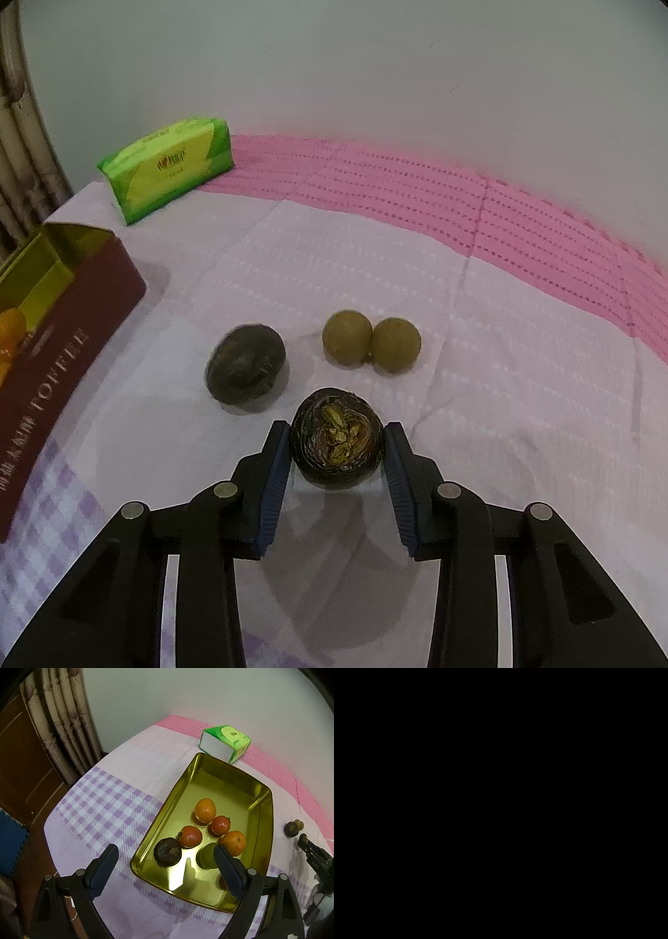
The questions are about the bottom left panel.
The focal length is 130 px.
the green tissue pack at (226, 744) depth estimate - 24.5 cm.
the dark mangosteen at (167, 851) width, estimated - 3.9 cm.
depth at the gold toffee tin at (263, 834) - 17.9 cm.
